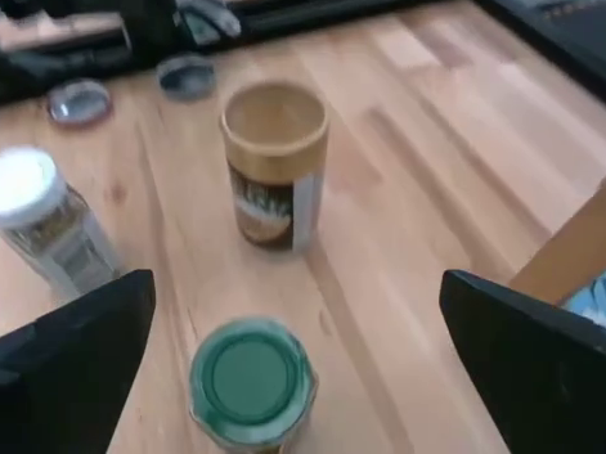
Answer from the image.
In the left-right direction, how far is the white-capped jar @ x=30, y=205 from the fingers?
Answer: left 124 mm
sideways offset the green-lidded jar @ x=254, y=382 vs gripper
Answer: left 13 mm
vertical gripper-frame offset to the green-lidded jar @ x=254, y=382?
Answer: down 50 mm
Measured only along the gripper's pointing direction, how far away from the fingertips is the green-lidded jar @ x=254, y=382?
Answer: 23 mm
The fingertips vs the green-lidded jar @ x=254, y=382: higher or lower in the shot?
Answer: higher
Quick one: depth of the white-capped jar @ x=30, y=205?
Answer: 205 mm
